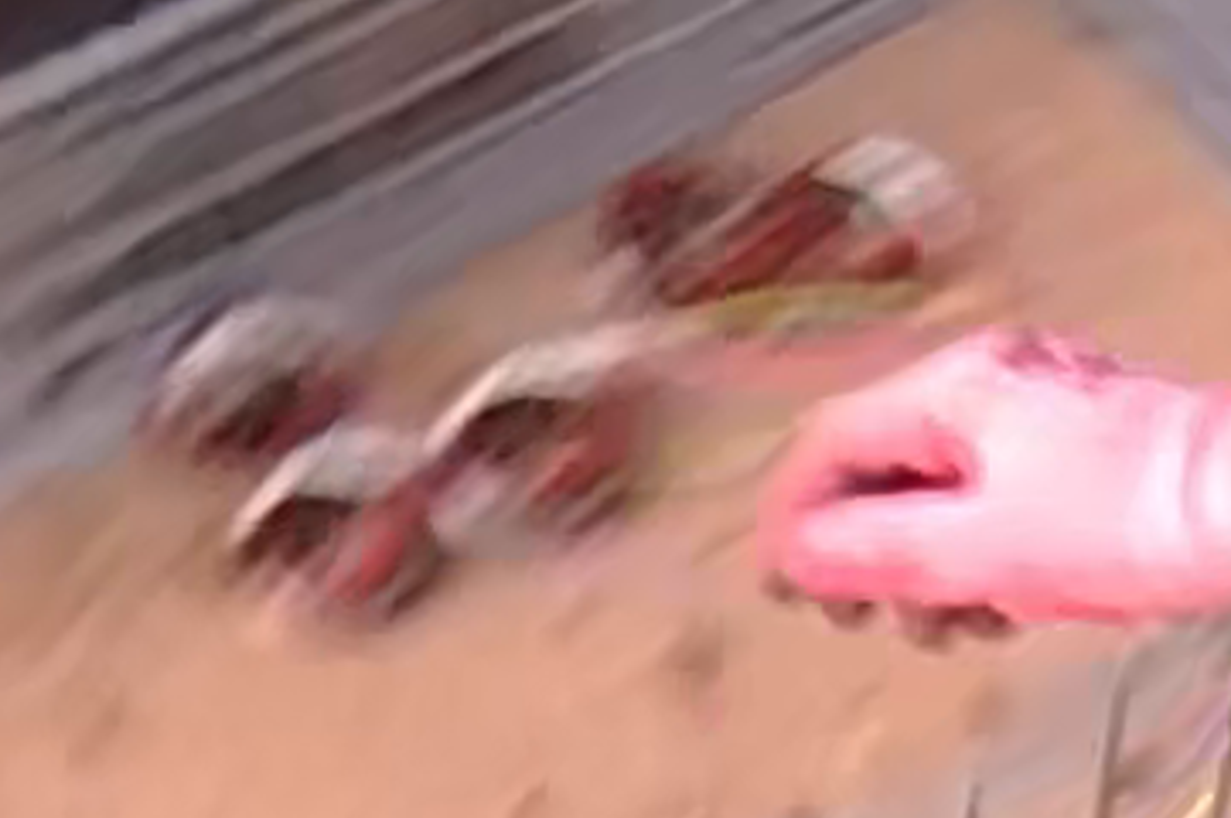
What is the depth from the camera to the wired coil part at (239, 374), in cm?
124.7
